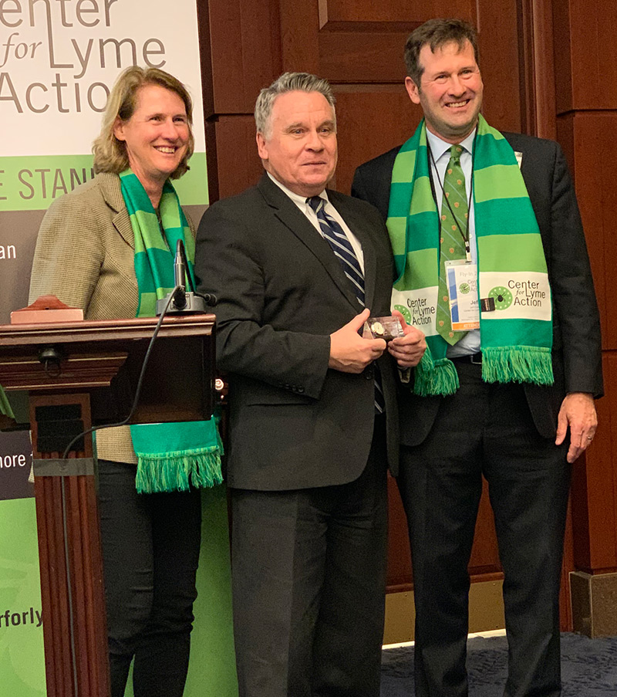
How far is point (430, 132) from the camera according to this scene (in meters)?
2.70

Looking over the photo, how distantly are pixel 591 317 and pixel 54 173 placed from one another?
1.61 m

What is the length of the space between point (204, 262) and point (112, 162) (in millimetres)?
446

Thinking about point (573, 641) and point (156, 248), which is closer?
point (156, 248)

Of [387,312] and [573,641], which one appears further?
[573,641]

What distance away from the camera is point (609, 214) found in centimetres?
355

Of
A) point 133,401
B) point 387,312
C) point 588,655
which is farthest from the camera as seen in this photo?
point 588,655

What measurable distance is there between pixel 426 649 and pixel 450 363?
32.4 inches

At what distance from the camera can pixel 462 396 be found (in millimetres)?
2521

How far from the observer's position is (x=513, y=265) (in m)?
2.51

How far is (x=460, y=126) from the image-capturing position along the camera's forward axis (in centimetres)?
260

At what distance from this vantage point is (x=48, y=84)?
9.00 ft

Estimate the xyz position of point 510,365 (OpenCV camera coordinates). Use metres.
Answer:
(0.53, 0.04, 2.43)

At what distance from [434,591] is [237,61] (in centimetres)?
187

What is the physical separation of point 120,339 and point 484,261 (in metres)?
1.31

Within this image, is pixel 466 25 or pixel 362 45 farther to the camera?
pixel 362 45

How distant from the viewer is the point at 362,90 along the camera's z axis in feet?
11.4

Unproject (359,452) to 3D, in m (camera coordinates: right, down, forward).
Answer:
(0.13, 0.26, 2.31)

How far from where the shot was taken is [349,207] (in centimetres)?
256

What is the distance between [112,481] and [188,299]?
1014 millimetres

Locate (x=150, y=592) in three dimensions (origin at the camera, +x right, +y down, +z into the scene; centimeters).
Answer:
(-41, 63, 240)

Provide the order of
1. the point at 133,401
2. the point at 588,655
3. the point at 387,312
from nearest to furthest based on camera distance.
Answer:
the point at 133,401 → the point at 387,312 → the point at 588,655

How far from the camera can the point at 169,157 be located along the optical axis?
2553mm
